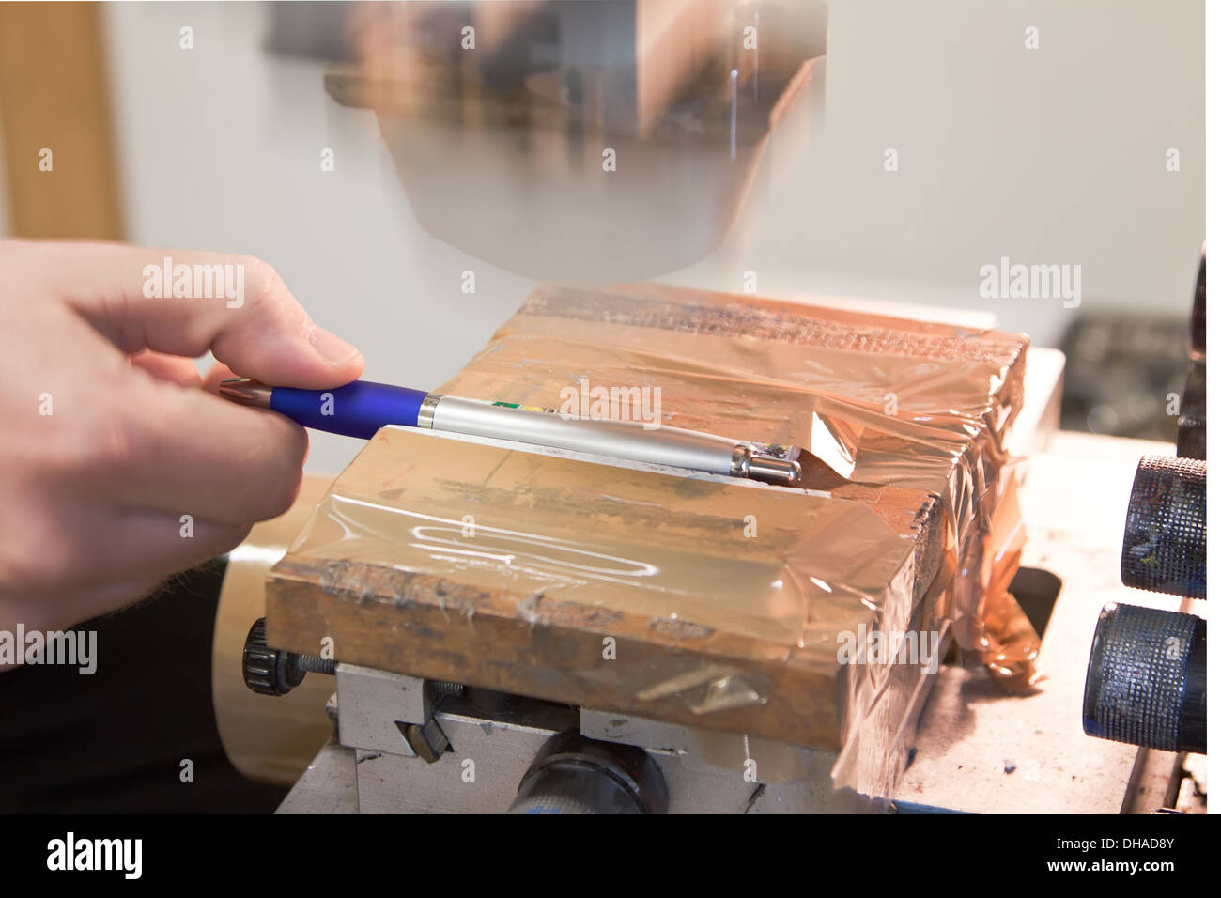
The length of the pen at column 513, row 426 is about 13.3 cm.
The distance between the lens and the pen at column 513, row 426 is 37.5 cm.
